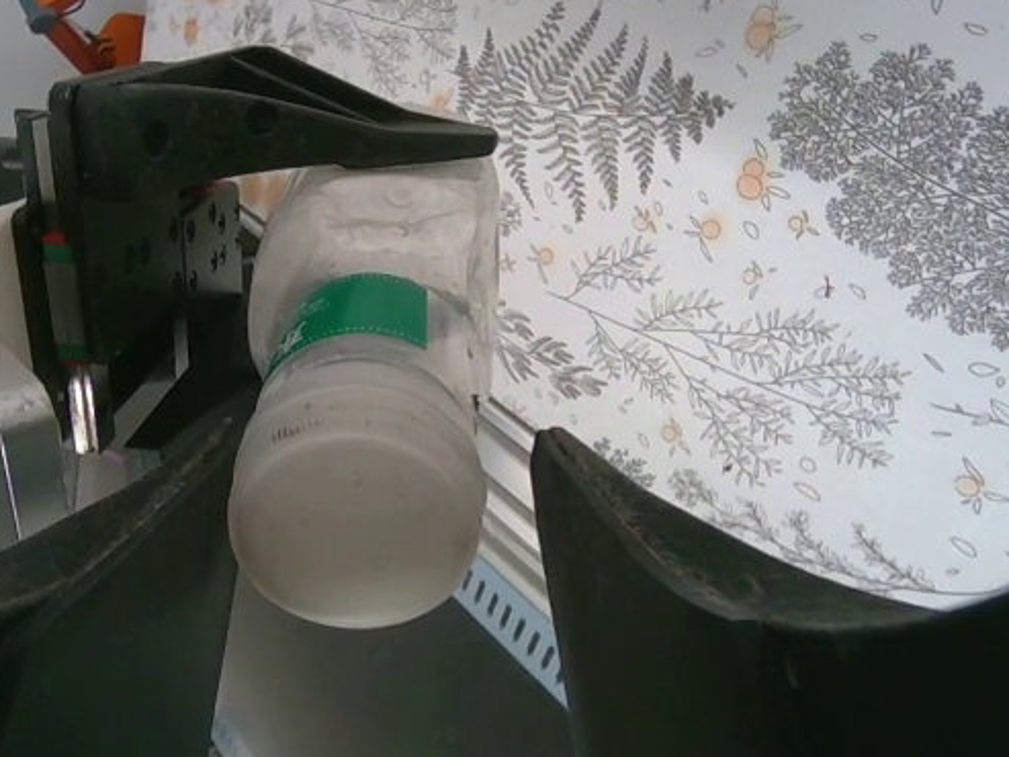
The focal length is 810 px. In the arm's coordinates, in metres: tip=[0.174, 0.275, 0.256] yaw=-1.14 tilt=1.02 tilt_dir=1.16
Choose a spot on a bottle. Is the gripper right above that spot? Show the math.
Bottle: pixel (357, 508)
Where the gripper would land: (855, 308)
Error right in the picture: about 0.021 m (measured parallel to the ground, though from here the point appears left of the landing spot)
Error up in the picture: about -0.001 m
Picture right, in the arm's axes = (cos(yaw), sin(yaw)) = (cos(-1.14), sin(-1.14)) = (0.418, -0.909)
Picture up, in the arm's axes = (-sin(yaw), cos(yaw)) = (0.909, 0.418)
Move = error right * picture right + error up * picture up = 0.021 * (0.418, -0.909) + (-0.001) * (0.909, 0.418) = (0.008, -0.020) m
New position = tip + move = (0.174, 0.275) + (0.008, -0.020) = (0.182, 0.255) m
Length of the move = sqrt(0.008^2 + (-0.020)^2) = 0.022 m
Lined up (within 0.02 m)? 0.022 >= 0.02, so no
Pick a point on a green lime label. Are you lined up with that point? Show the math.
Green lime label: pixel (361, 303)
Where the gripper would land: (855, 308)
Error right in the picture: about -0.009 m
Error up in the picture: about 0.024 m
Picture right, in the arm's axes = (cos(yaw), sin(yaw)) = (cos(-1.14), sin(-1.14)) = (0.418, -0.909)
Picture up, in the arm's axes = (-sin(yaw), cos(yaw)) = (0.909, 0.418)
Move = error right * picture right + error up * picture up = -0.009 * (0.418, -0.909) + 0.024 * (0.909, 0.418) = (0.018, 0.018) m
New position = tip + move = (0.174, 0.275) + (0.018, 0.018) = (0.192, 0.293) m
Length of the move = sqrt(0.018^2 + 0.018^2) = 0.025 m
Lined up (within 0.02 m)? 0.025 >= 0.02, so no
